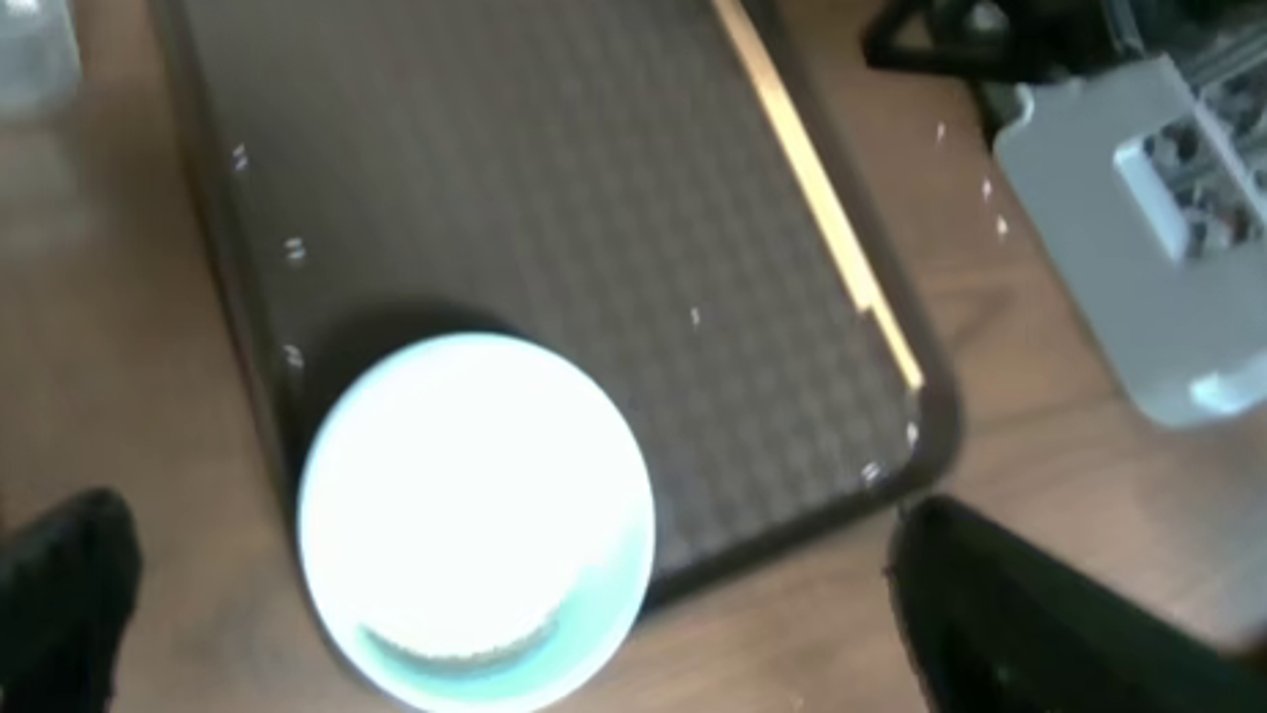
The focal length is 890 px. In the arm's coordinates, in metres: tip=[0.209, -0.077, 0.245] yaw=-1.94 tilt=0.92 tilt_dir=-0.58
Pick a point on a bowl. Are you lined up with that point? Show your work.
Bowl: at (475, 503)
Where the gripper would land if it went straight down: (331, 602)
Offset right in the image ≈ 0.052 m
Offset up in the image ≈ 0.036 m
Image right, in the arm's axes = (cos(yaw), sin(yaw)) = (cos(-1.94), sin(-1.94)) = (-0.361, -0.933)
Image up, in the arm's axes = (-sin(yaw), cos(yaw)) = (0.933, -0.361)
Move = offset right * image right + offset up * image up = 0.052 * (-0.361, -0.933) + 0.036 * (0.933, -0.361) = (0.015, -0.062) m
New position = tip + move = (0.209, -0.077) + (0.015, -0.062) = (0.224, -0.139) m
Length of the move = sqrt(0.015^2 + (-0.062)^2) = 0.064 m
Lined up (within 0.02 m)? 0.064 >= 0.02, so no
